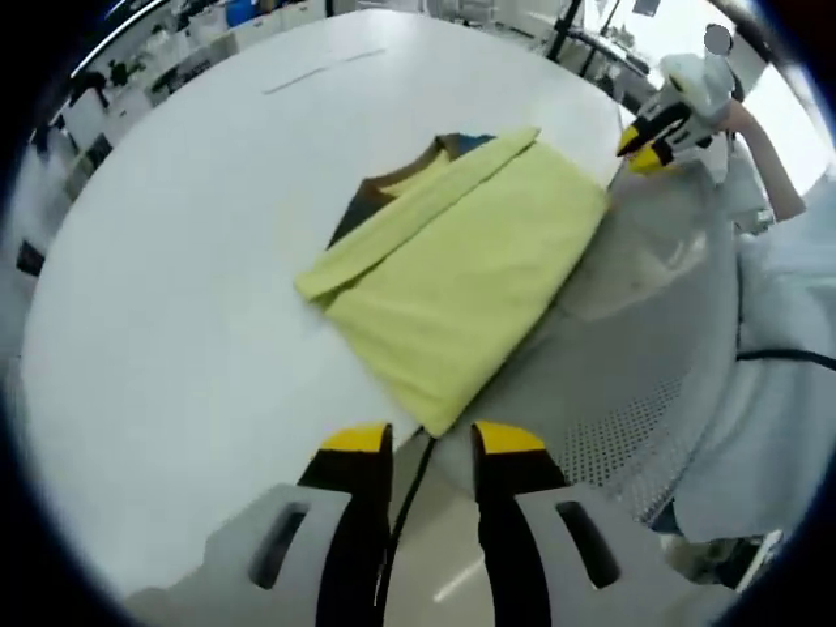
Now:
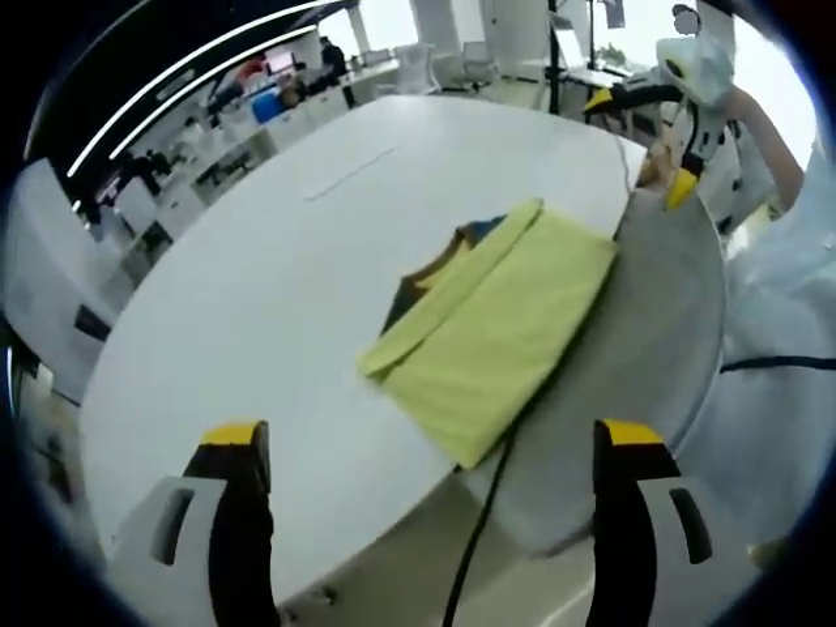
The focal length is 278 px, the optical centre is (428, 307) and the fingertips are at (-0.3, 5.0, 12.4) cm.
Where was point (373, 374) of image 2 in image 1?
[315, 298]
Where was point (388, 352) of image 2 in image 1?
[335, 271]
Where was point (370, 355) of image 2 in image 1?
[311, 273]
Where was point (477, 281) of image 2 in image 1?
[454, 199]
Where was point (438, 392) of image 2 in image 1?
[396, 328]
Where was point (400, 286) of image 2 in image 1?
[360, 189]
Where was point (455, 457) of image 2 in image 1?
[416, 416]
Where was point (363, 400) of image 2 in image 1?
[301, 327]
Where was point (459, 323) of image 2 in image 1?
[429, 244]
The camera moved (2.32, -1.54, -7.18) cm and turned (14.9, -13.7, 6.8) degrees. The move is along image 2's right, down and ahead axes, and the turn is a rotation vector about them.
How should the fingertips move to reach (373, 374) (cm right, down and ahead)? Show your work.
Match in image 1: (315, 298)
Lens distortion: too large to triangulate
Depth by eye ≈ 29.9 cm
Right of the camera ≈ -6.2 cm
Down from the camera ≈ 7.6 cm
Offset = (right, down, depth) − fingertips = (-6.2, 7.6, 29.9) − (-0.3, 5.0, 12.4) = (-5.9, 2.6, 17.5) cm
Would closing now pinch that exact spot? no
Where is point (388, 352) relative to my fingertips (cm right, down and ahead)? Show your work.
Match in image 1: (335, 271)
Lens distortion: too large to triangulate
Depth by eye ≈ 31.3 cm
Right of the camera = (x − centre x) × depth ÷ focal length = (388 − 428) × 31.3 ÷ 278 = -4.5 cm
Down from the camera = (y − centre y) × depth ÷ focal length = (352 − 307) × 31.3 ÷ 278 = 5.1 cm
Offset = (right, down, depth) − fingertips = (-4.5, 5.1, 31.3) − (-0.3, 5.0, 12.4) = (-4.2, 0.1, 18.9) cm
Would closing now pinch that exact spot? no
